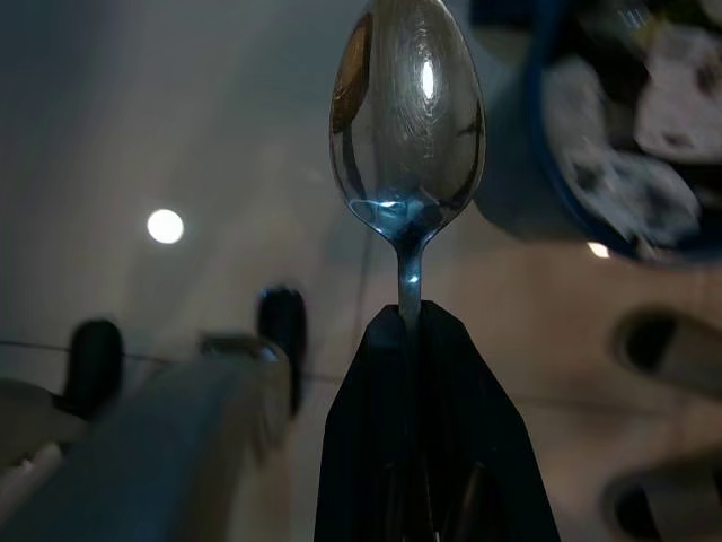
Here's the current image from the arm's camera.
Work out how far the silver spoon at (408, 119) is from the camera's viewpoint. Give it in m. 0.115 metres
How far back from the lens is the point at (411, 163)? Give it in m. 0.116 metres
Which sits further from the lens, the point at (408, 35) or the point at (151, 374)? the point at (151, 374)
How far does the point at (314, 317) lie from the point of view of this shot? Give it in m. 0.659 metres
Give me the range from the camera to the point at (408, 123). Give it in m. 0.115 metres
Tell me if the point at (410, 59) is beyond 0.05 metres from the camera. Answer yes or no. yes
Find the distance between the silver spoon at (408, 119) and the point at (408, 123). Give it in m. 0.001 metres
Tell me how far into the scene the point at (545, 73) sits, measured from the camera. Give it in m. 0.400 metres
